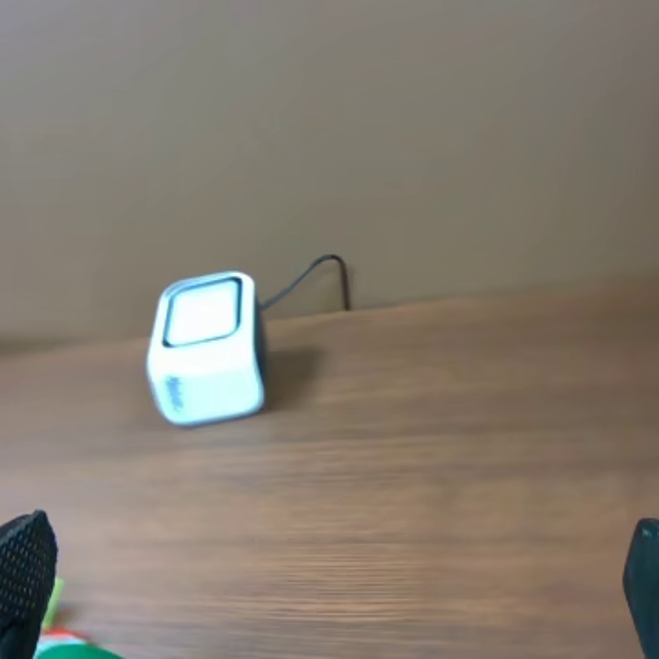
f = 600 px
the white barcode scanner at (205, 354) offset from gripper (L/R): Left 0.11 m.
the white barcode scanner at (205, 354) range from camera: 0.49 m.
